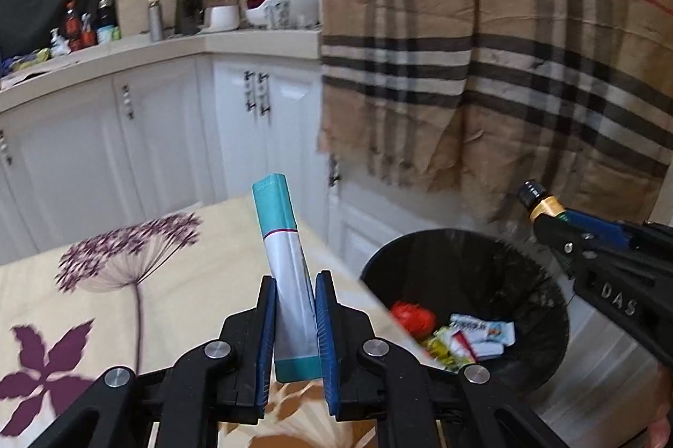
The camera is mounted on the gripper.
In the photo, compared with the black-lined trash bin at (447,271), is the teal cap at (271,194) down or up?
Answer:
up
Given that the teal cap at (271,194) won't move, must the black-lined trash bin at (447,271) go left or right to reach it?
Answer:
left
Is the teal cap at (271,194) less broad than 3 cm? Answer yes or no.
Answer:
yes
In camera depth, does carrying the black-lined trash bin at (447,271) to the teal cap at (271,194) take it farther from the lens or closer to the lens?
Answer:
closer
